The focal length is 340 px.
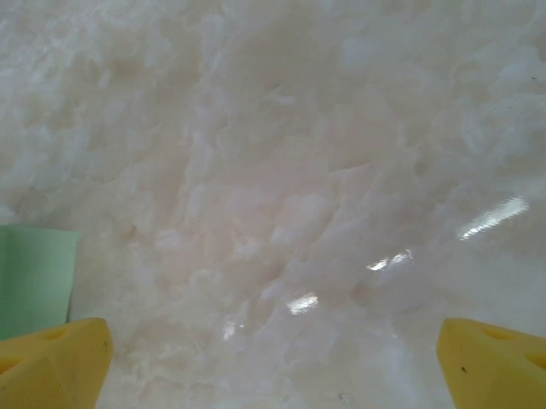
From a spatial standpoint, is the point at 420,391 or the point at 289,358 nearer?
the point at 420,391

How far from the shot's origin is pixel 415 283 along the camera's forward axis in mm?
170

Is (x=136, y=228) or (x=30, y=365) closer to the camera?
(x=30, y=365)

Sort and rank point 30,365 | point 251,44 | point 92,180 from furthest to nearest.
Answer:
point 92,180 > point 251,44 > point 30,365

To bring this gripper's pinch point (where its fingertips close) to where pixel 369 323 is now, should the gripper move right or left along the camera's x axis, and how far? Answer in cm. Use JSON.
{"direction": "right", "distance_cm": 5.0}

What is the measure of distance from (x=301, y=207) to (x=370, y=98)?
0.236ft

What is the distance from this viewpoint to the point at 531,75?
0.158 meters

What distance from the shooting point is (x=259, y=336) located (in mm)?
198

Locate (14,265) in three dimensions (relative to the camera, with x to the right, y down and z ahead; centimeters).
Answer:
(-22.3, 4.9, 28.6)

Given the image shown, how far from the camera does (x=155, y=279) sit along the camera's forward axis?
22.9 centimetres

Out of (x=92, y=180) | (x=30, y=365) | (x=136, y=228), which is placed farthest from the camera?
(x=92, y=180)

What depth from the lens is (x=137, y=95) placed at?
24.8 cm

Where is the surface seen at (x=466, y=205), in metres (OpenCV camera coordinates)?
(0.095, -0.001, 0.164)

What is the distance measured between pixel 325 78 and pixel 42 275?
267 mm

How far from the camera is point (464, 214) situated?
16.4 cm

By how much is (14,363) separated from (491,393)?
0.334 feet

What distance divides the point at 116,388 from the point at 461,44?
0.304 metres

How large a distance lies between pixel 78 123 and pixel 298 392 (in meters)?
0.256

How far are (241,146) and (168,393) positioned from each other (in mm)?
168

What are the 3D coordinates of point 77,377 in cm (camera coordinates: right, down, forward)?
(-4.7, 4.1, 7.9)

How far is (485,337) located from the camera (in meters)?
0.076

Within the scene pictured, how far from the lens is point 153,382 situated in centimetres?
22.4

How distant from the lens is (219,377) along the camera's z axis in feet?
0.674

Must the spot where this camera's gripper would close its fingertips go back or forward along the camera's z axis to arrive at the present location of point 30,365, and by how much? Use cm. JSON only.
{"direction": "back", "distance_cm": 2.7}

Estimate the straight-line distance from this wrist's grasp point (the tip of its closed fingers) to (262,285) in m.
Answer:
0.108

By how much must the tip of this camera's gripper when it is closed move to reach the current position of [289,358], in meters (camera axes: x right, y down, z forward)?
(0.009, 0.050, 0.097)
